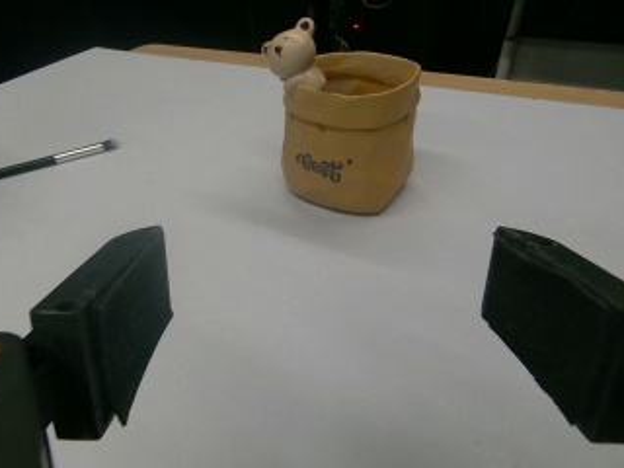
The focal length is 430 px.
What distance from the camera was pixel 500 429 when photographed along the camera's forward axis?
0.521ft

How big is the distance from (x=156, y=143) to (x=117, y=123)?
0.07 m

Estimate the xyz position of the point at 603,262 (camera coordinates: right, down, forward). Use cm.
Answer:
(14.7, 1.4, 22.2)

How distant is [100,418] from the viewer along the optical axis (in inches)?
2.56

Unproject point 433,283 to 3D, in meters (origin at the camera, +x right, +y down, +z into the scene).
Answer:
(0.061, 0.025, 0.217)

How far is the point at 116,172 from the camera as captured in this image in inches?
12.87

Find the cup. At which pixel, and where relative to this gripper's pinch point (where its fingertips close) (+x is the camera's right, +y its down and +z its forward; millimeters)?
(350, 131), offset (17, -61, 115)

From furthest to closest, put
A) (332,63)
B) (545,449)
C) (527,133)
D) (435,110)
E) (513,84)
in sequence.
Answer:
(513,84) → (435,110) → (527,133) → (332,63) → (545,449)

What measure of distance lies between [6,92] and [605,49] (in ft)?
5.17

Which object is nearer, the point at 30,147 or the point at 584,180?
the point at 584,180

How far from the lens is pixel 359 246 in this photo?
0.24 m

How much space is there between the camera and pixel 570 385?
78mm

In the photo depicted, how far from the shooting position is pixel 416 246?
239 millimetres

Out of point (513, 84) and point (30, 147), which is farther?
point (513, 84)

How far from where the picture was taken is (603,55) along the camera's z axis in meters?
1.35

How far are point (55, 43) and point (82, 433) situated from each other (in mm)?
1175

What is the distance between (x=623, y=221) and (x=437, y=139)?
0.13m

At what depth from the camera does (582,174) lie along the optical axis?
28.4cm
